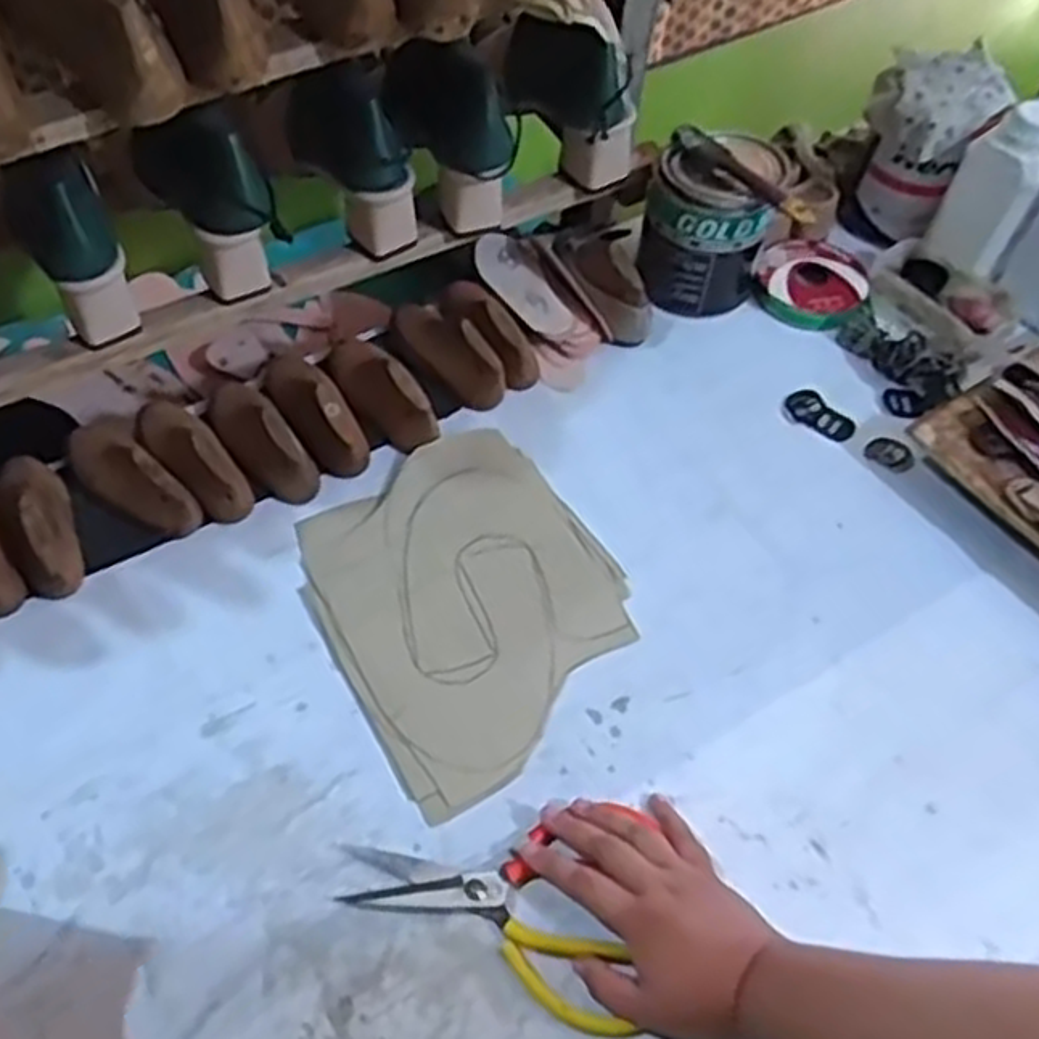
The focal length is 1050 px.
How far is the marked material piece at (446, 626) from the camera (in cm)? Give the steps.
Opposite edges: (337, 506), (506, 786)
Real span ≈ 24.3 cm
Span in pixels = √((506 − 337)² + (786 − 506)²) = 327 px
Distance from the camera = focal length × real span ÷ span in pixels = 1050 × 24.3 ÷ 327 = 78.0 cm
